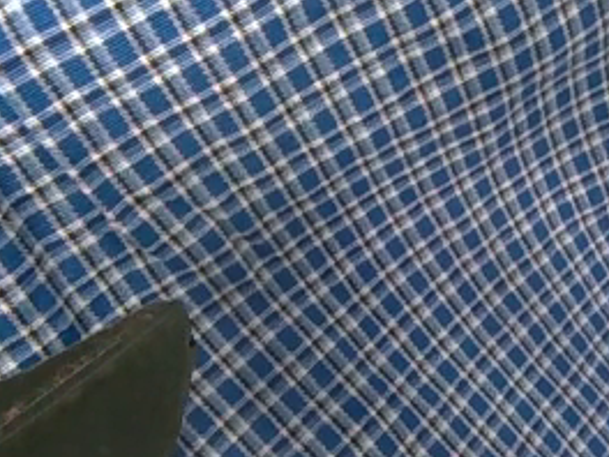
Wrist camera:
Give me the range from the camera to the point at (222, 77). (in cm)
Roughly 14.2 centimeters from the viewpoint.
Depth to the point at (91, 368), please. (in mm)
Depth: 115 millimeters.
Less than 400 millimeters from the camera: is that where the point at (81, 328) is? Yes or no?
Yes
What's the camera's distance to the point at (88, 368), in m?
The camera is 0.115 meters from the point at (88, 368).
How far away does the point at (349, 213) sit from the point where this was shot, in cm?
It's about 16.0 centimeters away.
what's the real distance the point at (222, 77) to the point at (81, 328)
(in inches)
I'd say 1.8 inches.
